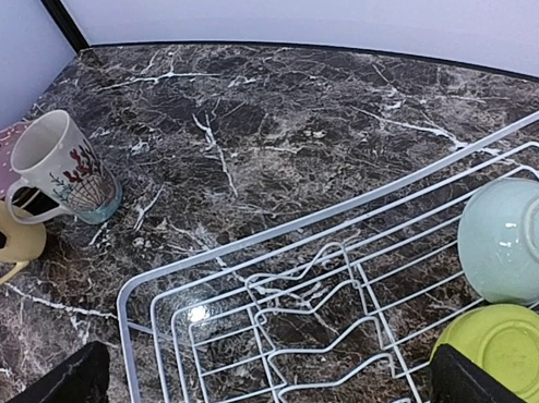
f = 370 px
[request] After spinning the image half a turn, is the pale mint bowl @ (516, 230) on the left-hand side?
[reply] yes
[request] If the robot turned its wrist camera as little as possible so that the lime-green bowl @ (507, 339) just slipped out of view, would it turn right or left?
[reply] left
